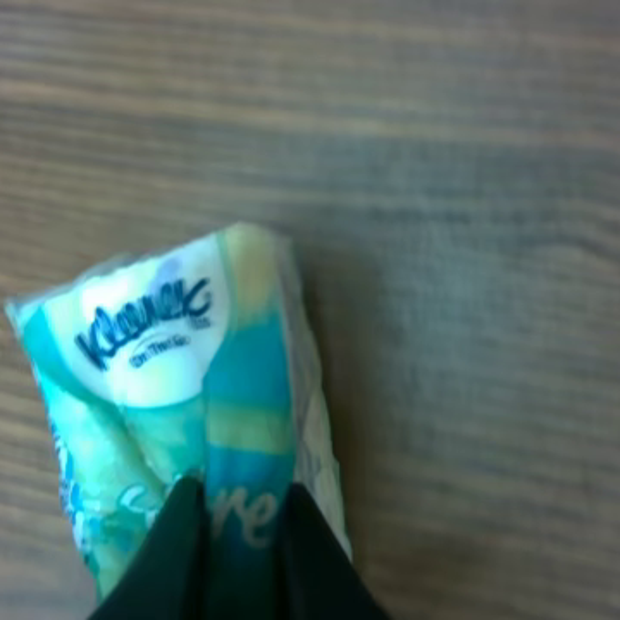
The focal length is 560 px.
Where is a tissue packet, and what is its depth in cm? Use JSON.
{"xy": [167, 343], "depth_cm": 8.4}
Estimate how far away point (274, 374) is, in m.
0.08
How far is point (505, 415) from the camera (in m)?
0.11
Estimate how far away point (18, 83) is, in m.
0.12
